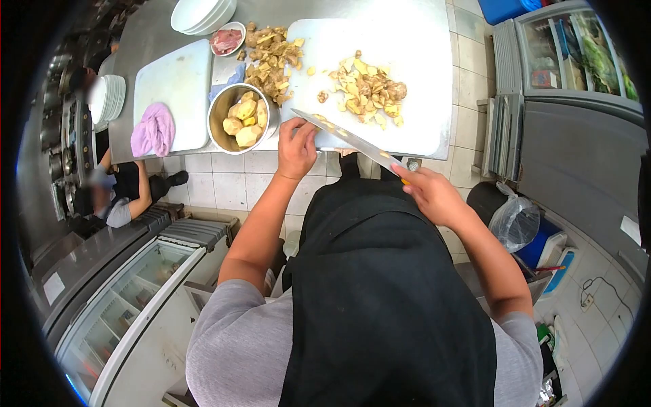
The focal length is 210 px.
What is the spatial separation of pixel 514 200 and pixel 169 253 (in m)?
2.262

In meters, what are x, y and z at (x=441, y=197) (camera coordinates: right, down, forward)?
(0.192, -0.007, 0.346)

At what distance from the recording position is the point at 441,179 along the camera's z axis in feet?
1.191

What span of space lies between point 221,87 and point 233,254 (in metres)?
0.434

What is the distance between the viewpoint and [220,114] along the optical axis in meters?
0.430

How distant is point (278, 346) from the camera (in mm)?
165

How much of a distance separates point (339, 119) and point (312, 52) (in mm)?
185

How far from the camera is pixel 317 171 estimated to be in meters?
1.395

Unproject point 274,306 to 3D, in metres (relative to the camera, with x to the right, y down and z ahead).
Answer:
(-0.075, 0.127, 0.221)

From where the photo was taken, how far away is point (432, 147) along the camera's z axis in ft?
1.635

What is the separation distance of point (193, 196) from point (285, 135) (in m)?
1.515

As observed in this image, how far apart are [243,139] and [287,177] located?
0.449ft

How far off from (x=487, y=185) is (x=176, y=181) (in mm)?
2411

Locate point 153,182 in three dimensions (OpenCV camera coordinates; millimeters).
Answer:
(-1168, -121, 948)

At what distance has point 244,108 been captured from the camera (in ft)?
1.378

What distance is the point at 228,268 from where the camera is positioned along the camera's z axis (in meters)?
0.349

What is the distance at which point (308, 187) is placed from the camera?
4.675 ft

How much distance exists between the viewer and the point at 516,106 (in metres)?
0.784
